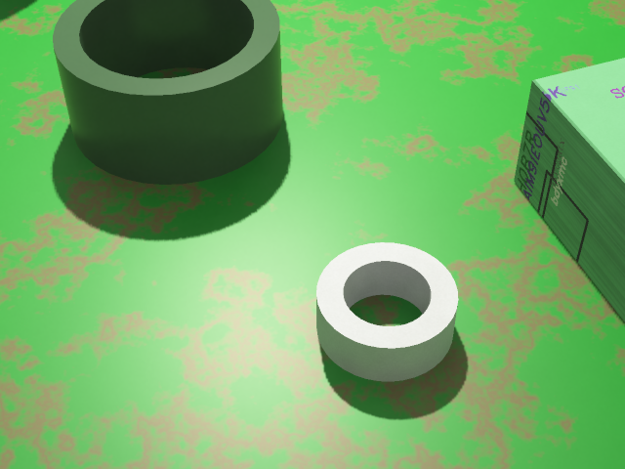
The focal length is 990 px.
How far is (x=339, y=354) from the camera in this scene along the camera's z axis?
355 mm

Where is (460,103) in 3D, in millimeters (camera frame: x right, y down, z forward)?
(70, -62, 471)

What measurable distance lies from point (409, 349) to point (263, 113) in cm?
14.0

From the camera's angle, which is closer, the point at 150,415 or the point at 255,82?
the point at 150,415

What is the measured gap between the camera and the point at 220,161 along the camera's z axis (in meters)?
0.429

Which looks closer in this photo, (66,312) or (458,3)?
(66,312)

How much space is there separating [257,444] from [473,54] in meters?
0.250

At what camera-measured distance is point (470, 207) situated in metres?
0.419

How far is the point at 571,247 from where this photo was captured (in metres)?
0.396

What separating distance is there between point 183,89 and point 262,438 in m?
0.147

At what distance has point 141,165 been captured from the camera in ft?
1.393

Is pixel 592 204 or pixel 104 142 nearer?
pixel 592 204

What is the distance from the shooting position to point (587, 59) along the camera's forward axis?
496mm

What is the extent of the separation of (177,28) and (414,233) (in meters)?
0.161

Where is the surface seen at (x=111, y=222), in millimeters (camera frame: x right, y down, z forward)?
(-84, -5, 415)

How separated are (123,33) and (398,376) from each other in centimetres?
22.0

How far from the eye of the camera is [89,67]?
411 mm

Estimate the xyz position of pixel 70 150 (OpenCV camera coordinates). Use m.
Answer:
(-0.109, -0.038, 0.448)

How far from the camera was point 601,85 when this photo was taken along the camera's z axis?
38.8 centimetres

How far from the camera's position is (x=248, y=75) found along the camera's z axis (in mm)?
411

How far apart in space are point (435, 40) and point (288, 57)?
0.076 metres

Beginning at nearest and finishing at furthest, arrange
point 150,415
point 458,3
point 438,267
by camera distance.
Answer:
point 150,415 < point 438,267 < point 458,3

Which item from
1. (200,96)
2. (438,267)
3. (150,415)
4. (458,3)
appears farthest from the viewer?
(458,3)
